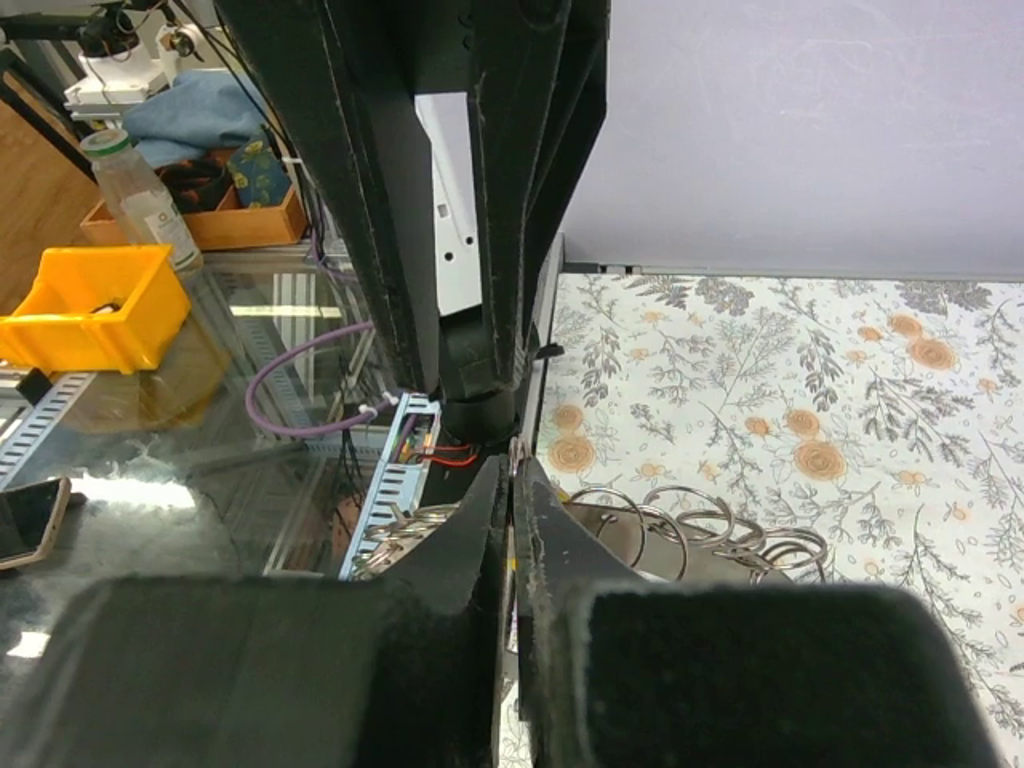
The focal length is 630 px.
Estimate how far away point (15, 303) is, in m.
1.735
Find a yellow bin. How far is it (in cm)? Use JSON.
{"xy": [104, 328], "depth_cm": 59.1}
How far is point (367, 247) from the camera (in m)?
0.124
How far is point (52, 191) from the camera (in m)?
1.934
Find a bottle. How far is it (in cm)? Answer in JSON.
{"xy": [140, 204], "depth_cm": 67.9}
